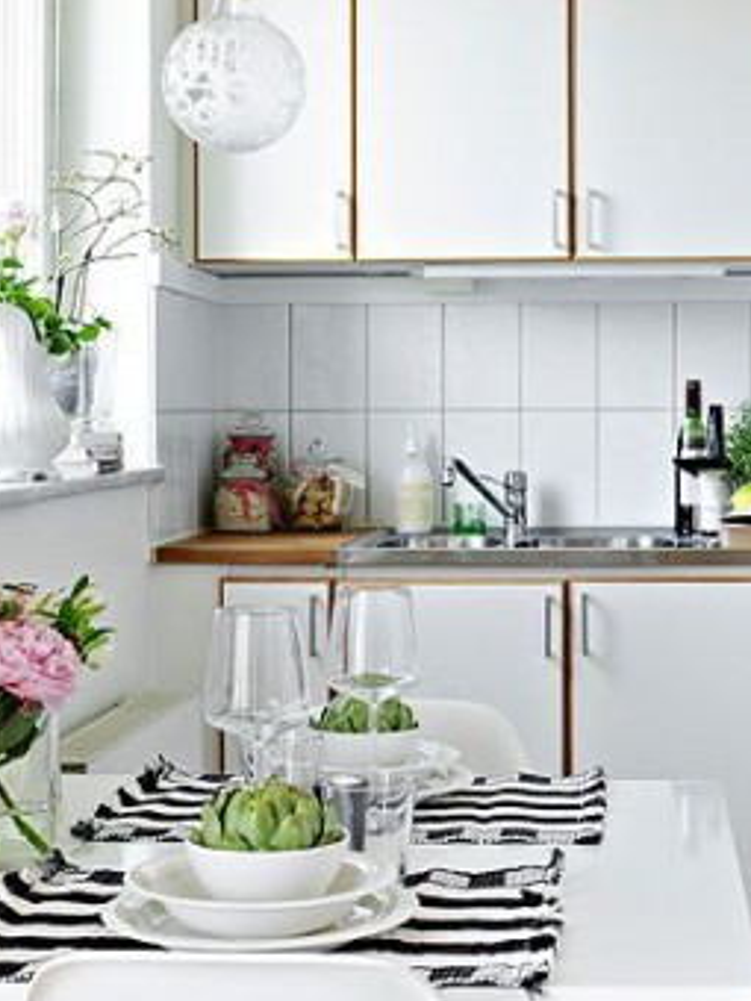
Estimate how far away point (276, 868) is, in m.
1.599
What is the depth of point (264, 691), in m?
1.835
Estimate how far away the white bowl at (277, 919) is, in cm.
157.4
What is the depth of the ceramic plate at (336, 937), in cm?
157.9
